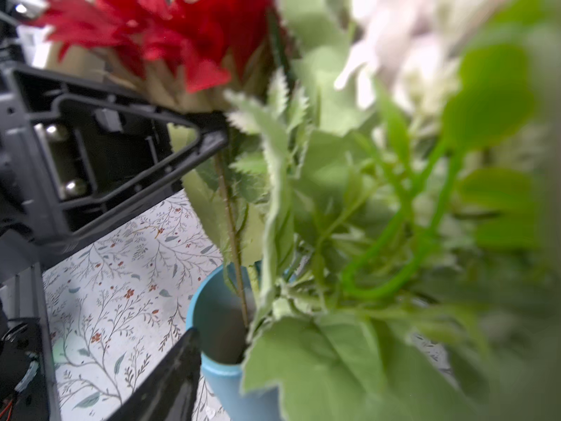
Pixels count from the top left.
The distance from the camera to the point at (75, 207) is 9.6 centimeters.
The distance from the camera to the point at (280, 41) is 7.5 centimeters.
The distance from the camera to the point at (292, 62) is 7.4 centimeters.
The distance from the camera to the point at (137, 196) is 10.4 centimeters.
The distance from the camera to the point at (190, 382) is 7.1 centimeters.
The distance from the camera to the point at (74, 341) is 38.7 centimeters.
The point at (210, 397) has a depth from the camera of 29.6 centimeters.
